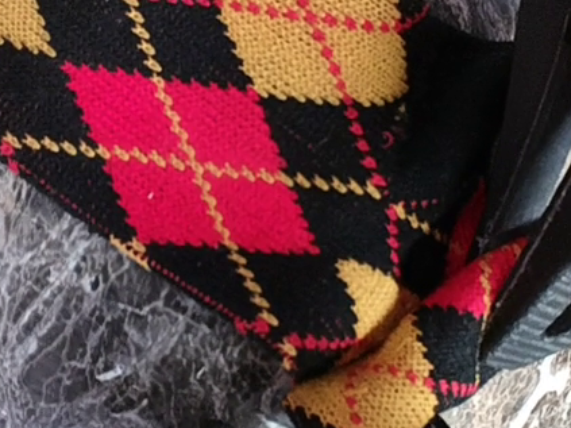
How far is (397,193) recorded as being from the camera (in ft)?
0.316

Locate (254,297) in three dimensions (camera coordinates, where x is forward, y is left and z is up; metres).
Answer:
(0.091, 0.006, -0.017)

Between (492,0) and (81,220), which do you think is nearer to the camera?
(81,220)

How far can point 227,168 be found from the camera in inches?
3.47

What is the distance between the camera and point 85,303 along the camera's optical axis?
8.7 cm

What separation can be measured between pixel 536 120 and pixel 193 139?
0.218ft

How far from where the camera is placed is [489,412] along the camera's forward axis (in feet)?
0.407

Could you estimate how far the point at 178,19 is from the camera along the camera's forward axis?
82 mm

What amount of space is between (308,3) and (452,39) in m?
0.037

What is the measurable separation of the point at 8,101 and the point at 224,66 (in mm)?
43

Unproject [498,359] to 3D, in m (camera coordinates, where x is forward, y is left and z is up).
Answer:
(0.091, -0.046, -0.033)

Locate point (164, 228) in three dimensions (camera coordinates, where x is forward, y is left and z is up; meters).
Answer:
(0.086, 0.023, -0.003)

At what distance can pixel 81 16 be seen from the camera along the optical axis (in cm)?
7.8

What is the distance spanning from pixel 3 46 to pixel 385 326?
95 millimetres

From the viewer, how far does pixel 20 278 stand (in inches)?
3.23

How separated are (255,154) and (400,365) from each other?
0.049m

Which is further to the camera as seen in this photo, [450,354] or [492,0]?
[492,0]

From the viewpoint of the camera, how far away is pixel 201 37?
83 millimetres

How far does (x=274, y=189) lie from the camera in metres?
0.091

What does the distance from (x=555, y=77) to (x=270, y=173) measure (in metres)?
0.059
